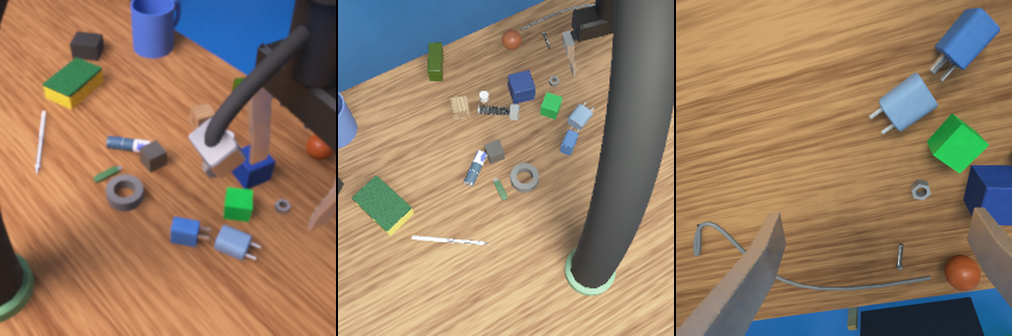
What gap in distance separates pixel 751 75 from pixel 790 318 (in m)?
1.955

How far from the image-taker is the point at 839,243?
0.345 m

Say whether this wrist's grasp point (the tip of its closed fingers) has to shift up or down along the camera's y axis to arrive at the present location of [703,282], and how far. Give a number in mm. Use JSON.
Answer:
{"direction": "down", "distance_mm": 137}

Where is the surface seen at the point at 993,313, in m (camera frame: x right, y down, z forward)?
(0.972, 0.949, 1.650)

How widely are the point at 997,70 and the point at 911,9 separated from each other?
93 millimetres

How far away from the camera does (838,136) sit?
27.0 centimetres

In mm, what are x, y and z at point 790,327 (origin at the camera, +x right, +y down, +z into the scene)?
(-368, 1116, 1881)

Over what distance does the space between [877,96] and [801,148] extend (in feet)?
0.316

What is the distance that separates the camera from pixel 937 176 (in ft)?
0.929

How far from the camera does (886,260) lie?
0.353 metres

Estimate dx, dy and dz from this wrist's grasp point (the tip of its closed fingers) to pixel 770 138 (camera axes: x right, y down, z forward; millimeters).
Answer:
(-93, -62, 141)

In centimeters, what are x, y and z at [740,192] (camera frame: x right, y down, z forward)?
(-12.0, 2.9, 31.7)

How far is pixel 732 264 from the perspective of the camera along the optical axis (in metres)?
0.380

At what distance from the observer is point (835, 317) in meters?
1.788

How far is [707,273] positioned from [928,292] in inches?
12.65

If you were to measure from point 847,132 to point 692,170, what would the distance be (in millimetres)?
181

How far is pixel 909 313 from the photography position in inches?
63.68

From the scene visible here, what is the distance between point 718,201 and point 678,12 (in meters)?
0.195

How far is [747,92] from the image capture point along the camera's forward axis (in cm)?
25.7

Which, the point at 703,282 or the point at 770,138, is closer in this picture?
the point at 770,138

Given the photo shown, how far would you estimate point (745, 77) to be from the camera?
25.0 centimetres
